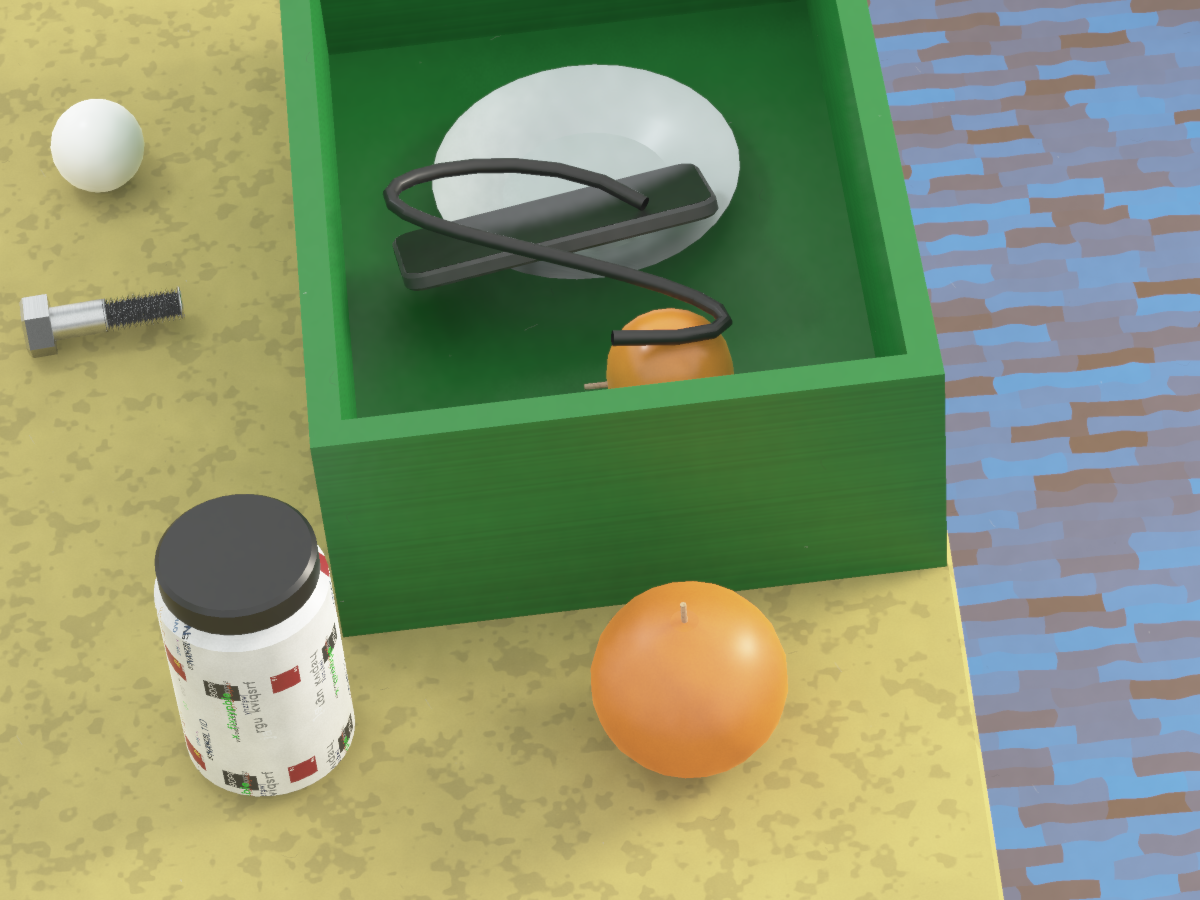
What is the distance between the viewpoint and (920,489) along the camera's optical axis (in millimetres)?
1791

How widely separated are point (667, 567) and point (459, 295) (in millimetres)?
208

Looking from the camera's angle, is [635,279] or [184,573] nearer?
[184,573]

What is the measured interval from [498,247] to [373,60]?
9.08 inches

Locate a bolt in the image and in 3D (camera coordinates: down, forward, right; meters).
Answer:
(90,317), at (-0.060, 1.939, -0.231)

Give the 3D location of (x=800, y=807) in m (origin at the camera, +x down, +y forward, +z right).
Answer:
(0.146, 1.747, 0.082)

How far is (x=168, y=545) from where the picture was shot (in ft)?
5.601

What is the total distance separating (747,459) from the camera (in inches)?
69.56

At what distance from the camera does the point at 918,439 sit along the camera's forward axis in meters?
1.768

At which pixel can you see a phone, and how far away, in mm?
(557, 226), 1910 mm

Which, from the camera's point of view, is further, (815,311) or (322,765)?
(815,311)

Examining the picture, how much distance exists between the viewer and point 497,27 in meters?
2.068

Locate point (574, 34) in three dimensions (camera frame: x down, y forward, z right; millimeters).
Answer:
(-201, 2069, -12)

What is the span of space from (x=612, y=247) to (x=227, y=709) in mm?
348

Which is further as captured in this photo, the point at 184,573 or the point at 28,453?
the point at 28,453

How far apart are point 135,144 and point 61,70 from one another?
10.2 centimetres

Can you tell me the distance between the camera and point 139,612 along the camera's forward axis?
72.52 inches

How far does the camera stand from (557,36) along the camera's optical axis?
2.069 m

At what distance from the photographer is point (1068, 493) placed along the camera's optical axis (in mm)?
2835
